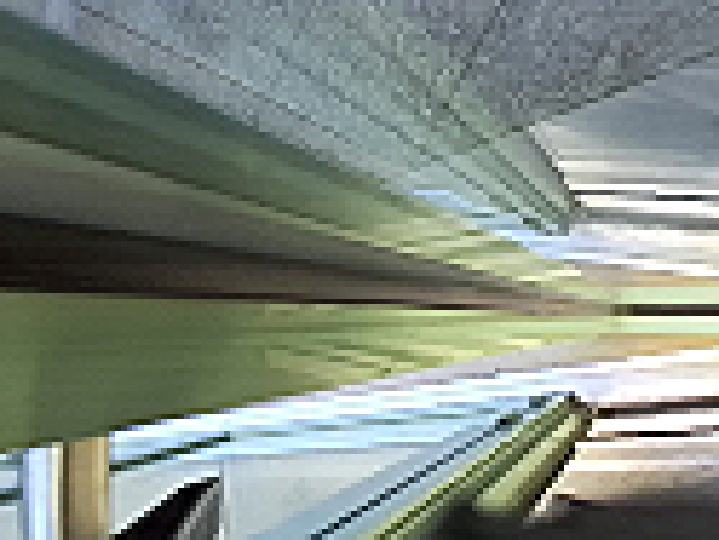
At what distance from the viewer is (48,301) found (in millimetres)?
141

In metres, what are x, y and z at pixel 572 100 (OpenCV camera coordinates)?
(0.390, -0.314, 0.996)

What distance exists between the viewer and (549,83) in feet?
3.336

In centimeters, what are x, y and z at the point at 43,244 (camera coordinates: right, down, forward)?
(-9.5, -0.8, 14.9)

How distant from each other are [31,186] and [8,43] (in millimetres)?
49

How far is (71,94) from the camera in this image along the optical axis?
0.165m

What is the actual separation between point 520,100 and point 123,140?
965 mm

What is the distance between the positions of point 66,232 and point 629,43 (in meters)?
1.051

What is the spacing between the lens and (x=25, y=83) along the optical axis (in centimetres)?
15.4

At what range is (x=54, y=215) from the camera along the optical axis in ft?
0.513

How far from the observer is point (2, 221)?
0.464 feet

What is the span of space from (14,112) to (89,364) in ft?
0.263

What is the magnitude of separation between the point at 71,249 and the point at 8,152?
3.3 cm

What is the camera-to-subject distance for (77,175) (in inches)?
6.24

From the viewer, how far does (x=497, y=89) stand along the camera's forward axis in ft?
3.275

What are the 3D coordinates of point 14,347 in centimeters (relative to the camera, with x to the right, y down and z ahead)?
(-9.4, 2.1, 13.5)

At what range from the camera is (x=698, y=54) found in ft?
3.005
